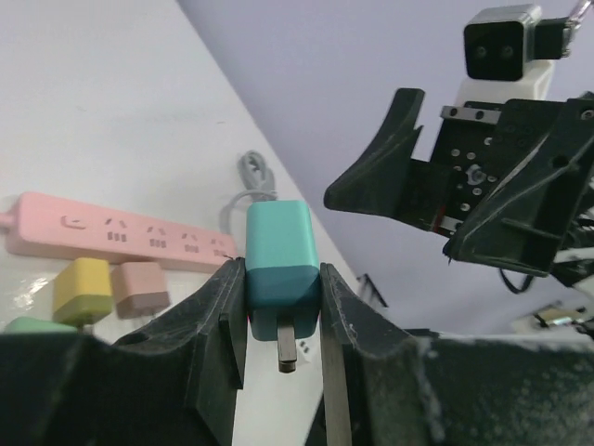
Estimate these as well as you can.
By my estimate, the spot at 503,265 is 8in from the camera.
The camera's distance to the spot at 331,150 comes out to 29in.
The spot at 476,249 has a depth from the camera of 7in.
Between the spot at 90,48 and the spot at 100,177, the greater distance from the camera belongs to the spot at 90,48.
The spot at 122,175 has a depth from the camera of 16in.
The spot at 503,265 lies at a distance from the spot at 122,175 of about 15in.
